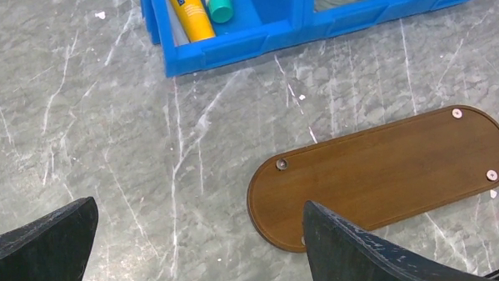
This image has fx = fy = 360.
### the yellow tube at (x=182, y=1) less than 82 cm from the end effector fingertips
Yes.

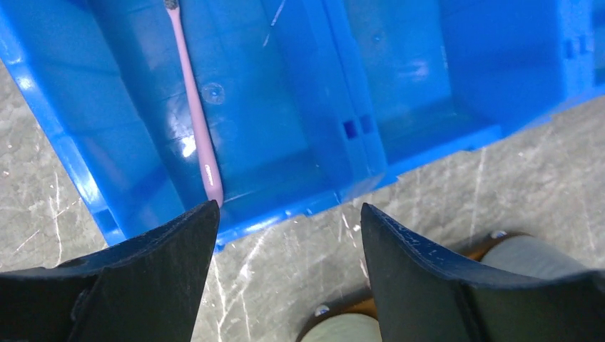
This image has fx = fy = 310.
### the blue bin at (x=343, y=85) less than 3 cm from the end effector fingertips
No.

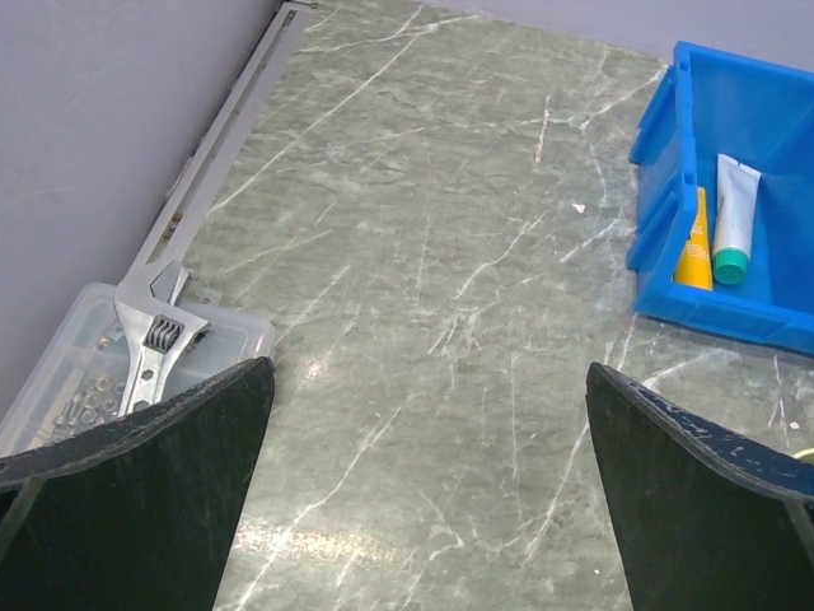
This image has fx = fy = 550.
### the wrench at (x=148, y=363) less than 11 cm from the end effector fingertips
No.

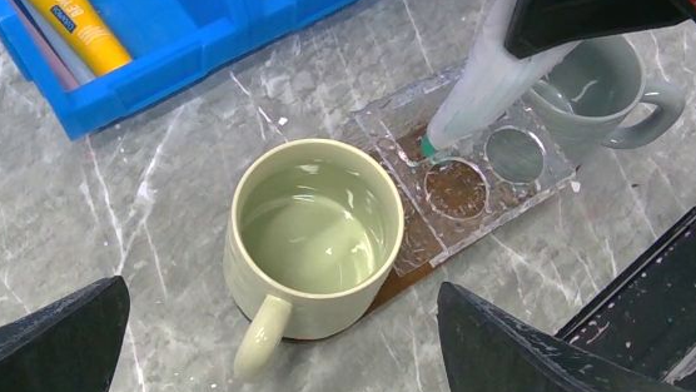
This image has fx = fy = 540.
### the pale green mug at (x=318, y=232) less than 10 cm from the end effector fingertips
No.

